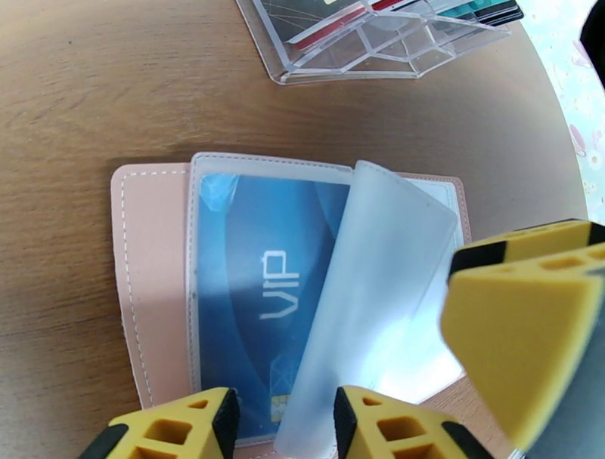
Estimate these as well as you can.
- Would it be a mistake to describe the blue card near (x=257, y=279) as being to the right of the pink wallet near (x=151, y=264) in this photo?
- no
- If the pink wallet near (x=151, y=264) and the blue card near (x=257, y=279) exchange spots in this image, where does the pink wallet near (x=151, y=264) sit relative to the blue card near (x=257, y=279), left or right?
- right
